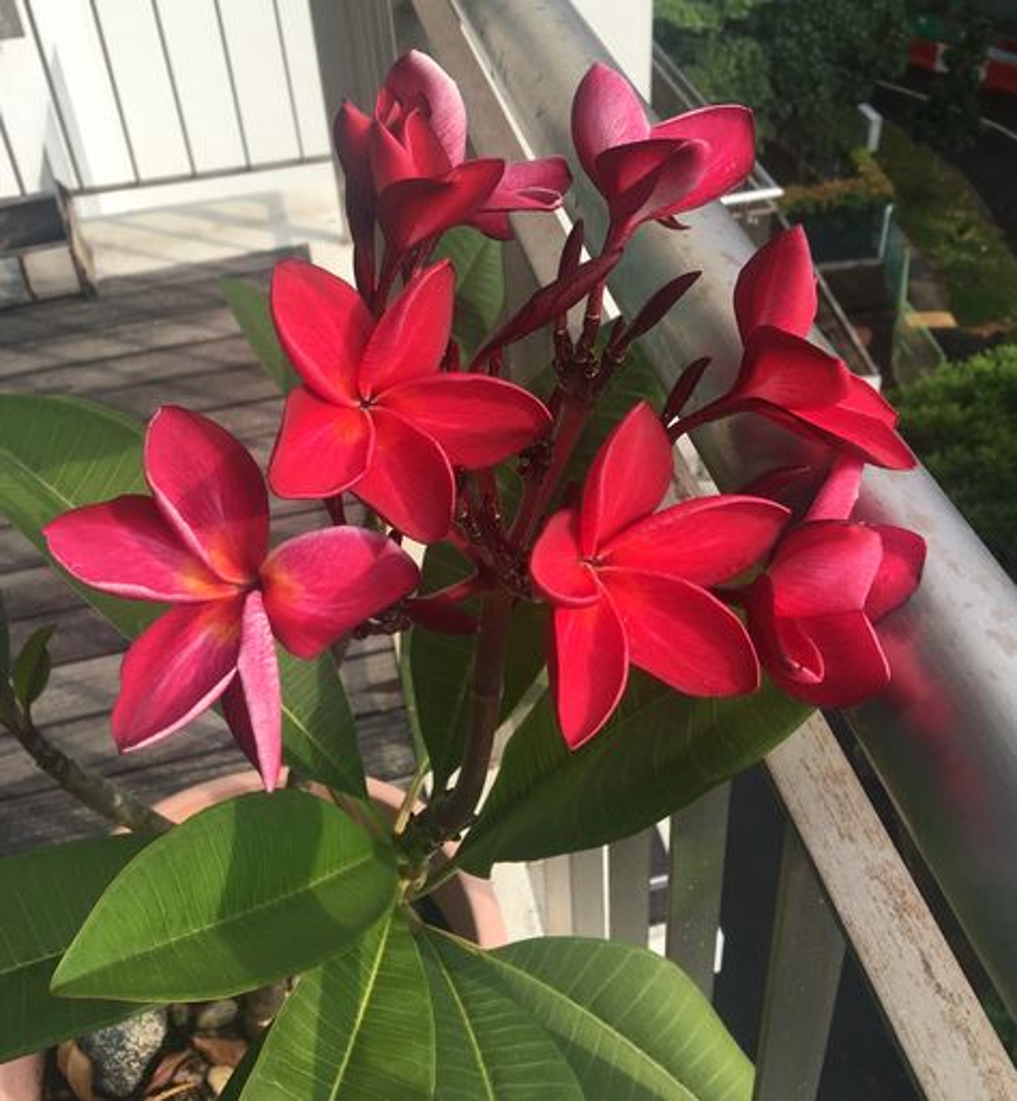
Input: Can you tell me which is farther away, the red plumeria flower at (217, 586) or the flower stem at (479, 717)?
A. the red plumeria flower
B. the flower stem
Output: B.
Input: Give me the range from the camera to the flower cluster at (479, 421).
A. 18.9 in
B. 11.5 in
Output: A.
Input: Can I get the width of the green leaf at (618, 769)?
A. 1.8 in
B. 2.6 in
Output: A.
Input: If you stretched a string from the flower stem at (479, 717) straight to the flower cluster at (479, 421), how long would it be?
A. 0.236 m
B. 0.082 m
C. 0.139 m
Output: C.
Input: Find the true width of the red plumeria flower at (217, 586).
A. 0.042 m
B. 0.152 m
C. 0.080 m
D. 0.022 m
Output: C.
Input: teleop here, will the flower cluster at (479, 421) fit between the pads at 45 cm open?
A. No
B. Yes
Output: B.
